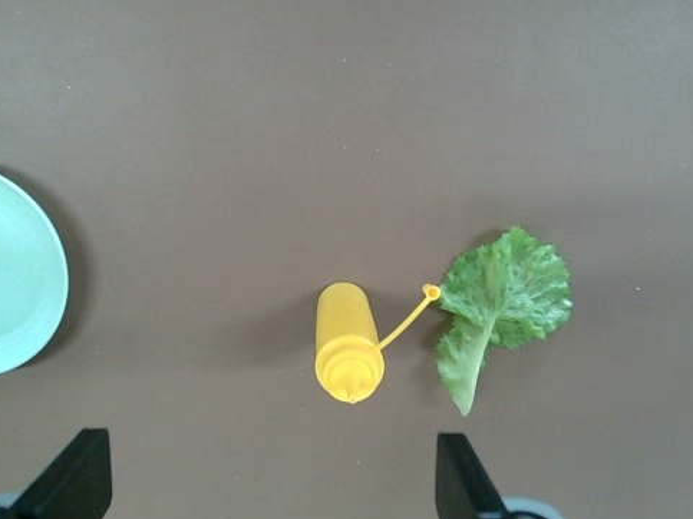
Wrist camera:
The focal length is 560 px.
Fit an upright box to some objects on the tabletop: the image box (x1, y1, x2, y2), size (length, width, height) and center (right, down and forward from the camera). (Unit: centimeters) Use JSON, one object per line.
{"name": "yellow squeeze bottle", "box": [316, 282, 440, 403], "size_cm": [9.9, 4.2, 15.7], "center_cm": [2.4, 4.8, 44.4]}
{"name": "green lettuce leaf", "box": [438, 227, 572, 416], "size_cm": [15.1, 10.2, 4.0], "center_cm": [13.2, 4.6, 50.9]}

